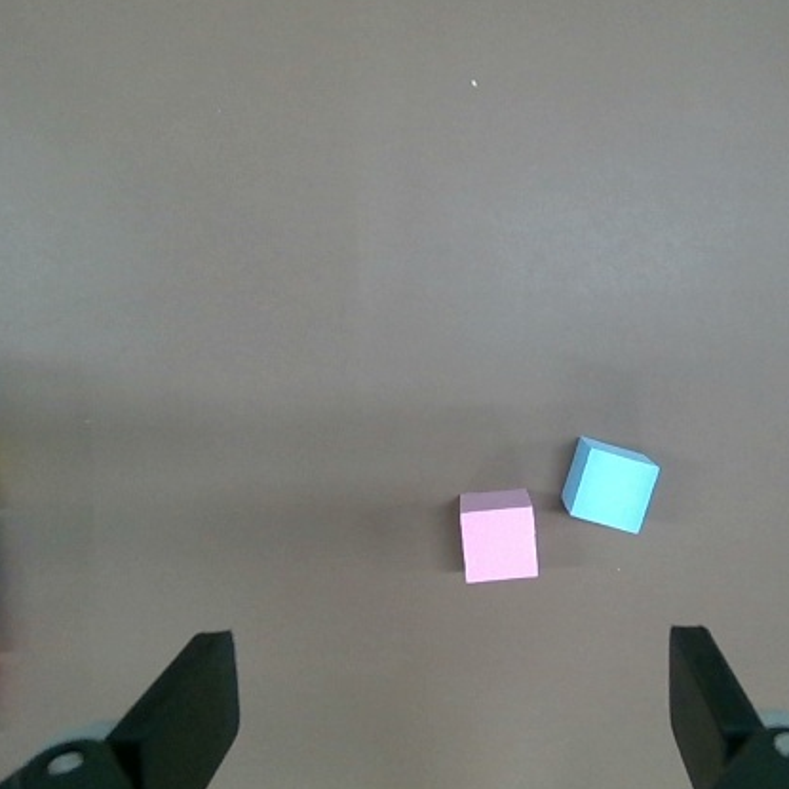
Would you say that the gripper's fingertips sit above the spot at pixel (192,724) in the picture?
Yes.
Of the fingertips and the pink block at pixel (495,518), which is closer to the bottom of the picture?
The fingertips are nearer the bottom of the picture than the pink block at pixel (495,518).
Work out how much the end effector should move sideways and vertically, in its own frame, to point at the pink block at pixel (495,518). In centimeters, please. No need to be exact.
It's 1 centimeter right and 11 centimeters down in the gripper's frame.
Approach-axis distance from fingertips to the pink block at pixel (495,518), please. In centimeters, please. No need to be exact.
43 centimeters or so.
